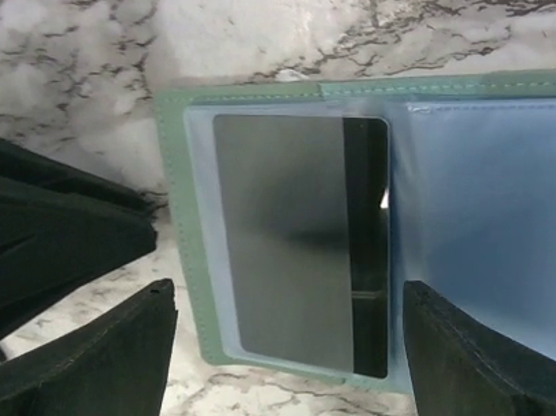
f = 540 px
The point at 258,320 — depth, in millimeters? Around 189 millimeters.
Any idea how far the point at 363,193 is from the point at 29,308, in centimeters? Around 10.8 centimeters.
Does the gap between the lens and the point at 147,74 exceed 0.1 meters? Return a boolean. True
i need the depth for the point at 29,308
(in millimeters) Around 168 millimeters.
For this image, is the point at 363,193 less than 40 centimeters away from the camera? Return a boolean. True
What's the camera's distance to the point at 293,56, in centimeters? Around 15.8 centimeters.
